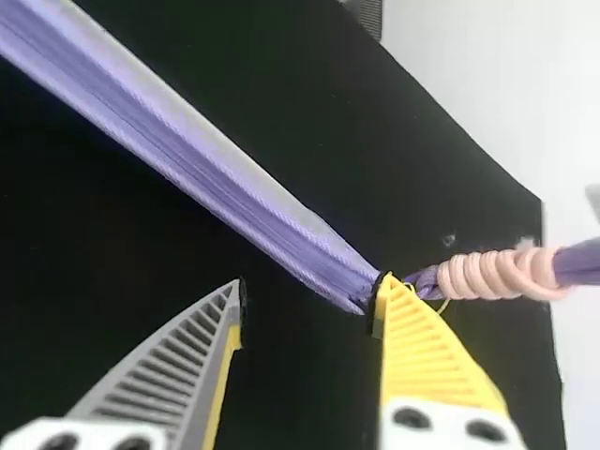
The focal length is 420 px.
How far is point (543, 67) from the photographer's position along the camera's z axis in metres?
0.664

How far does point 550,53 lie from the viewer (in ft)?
2.163

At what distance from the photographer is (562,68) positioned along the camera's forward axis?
0.641 metres

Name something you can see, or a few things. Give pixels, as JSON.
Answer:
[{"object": "little pink coil", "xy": [487, 274]}]

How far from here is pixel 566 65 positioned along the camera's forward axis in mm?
637

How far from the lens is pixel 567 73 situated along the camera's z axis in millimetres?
634

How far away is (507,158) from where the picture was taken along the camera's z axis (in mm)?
676

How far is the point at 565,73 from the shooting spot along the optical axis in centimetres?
63.6
